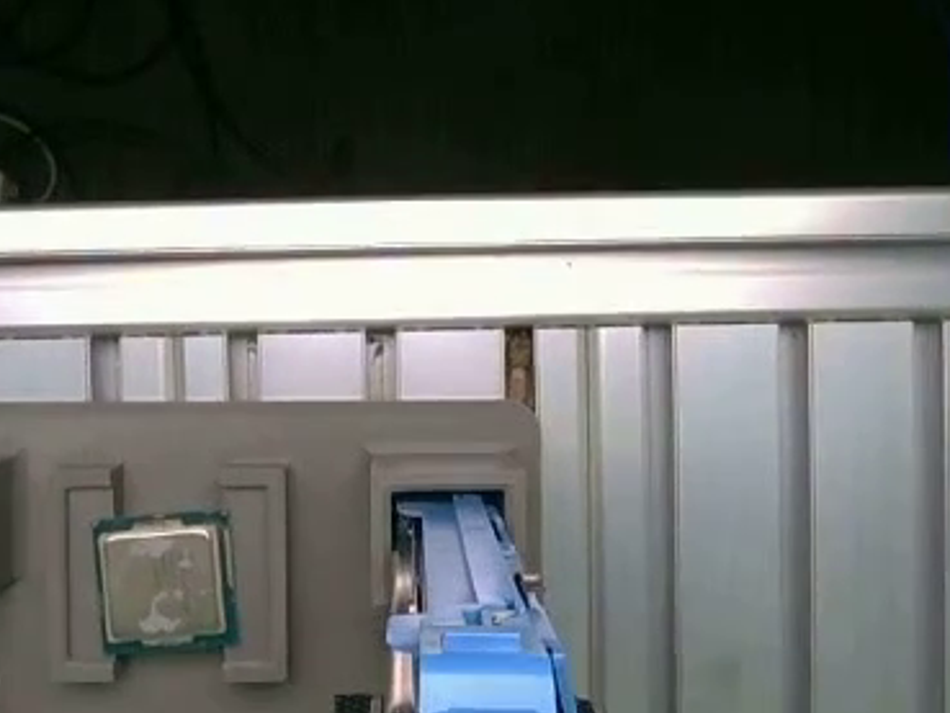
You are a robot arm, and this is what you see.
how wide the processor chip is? I'd say 36 millimetres.
